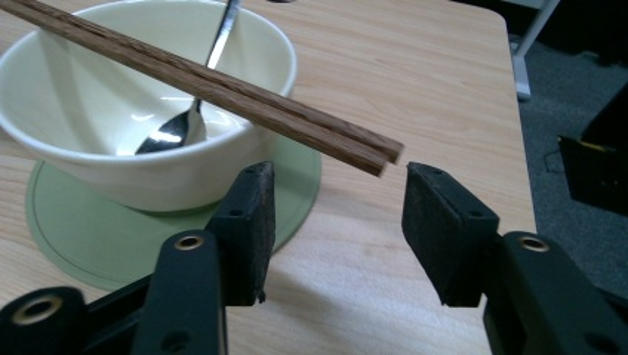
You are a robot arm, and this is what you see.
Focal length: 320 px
the green mat near 89,244 z distance from camera = 15 cm
distance from camera to the spot at 393,247 = 17 cm
the chopsticks near 222,89 ↔ the green mat near 89,244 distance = 10 cm
the spot at 391,135/the bowl near 95,159 closer to camera = the bowl near 95,159
camera depth of the spot at 30,83 = 14 cm
the chopsticks near 222,89 distance from lens = 12 cm
more distant of the spoon near 184,117 / the spot at 231,170 = the spoon near 184,117
the spot at 332,104 depth from viewpoint = 24 cm
